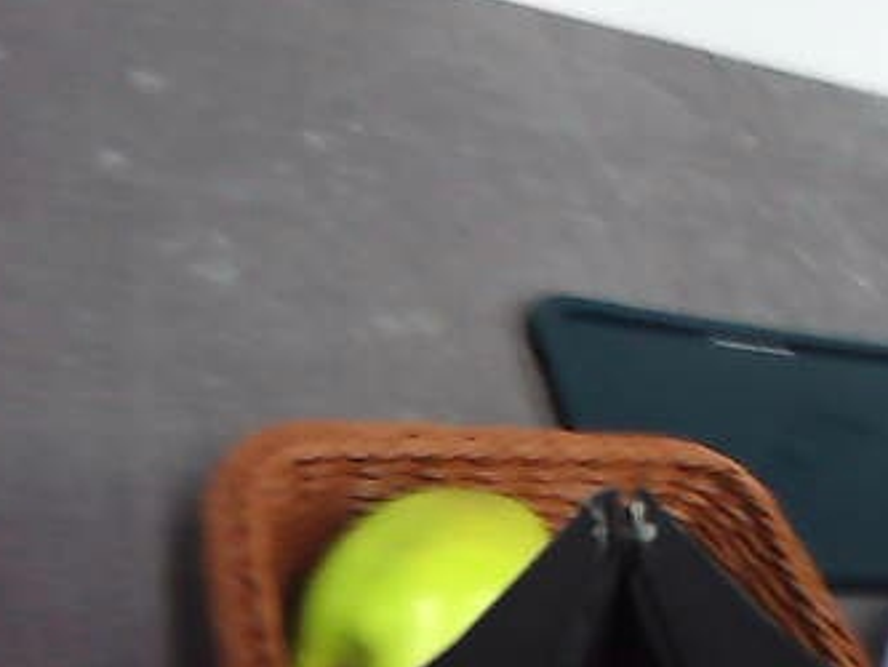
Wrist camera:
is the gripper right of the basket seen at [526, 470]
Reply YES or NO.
YES.
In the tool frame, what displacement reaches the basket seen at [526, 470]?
3.2 cm left, 12.4 cm down and 23.7 cm forward.
